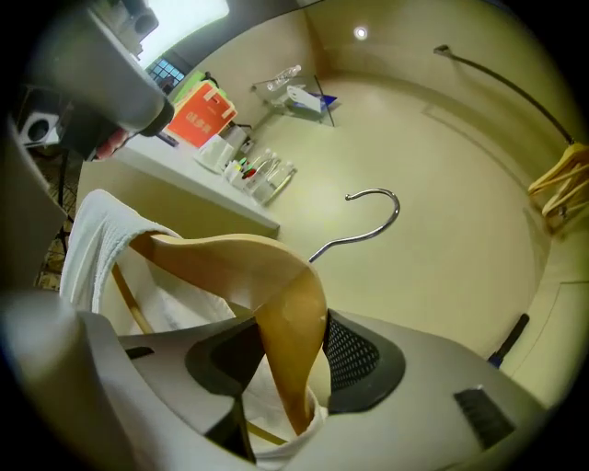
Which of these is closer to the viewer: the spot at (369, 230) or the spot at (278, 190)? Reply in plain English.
It looks like the spot at (369, 230) is nearer.
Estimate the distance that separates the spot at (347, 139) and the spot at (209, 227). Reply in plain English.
Around 60.7 cm, point to point.
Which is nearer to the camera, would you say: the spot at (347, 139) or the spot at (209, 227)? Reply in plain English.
The spot at (209, 227) is nearer.
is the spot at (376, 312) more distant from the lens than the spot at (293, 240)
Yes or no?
No
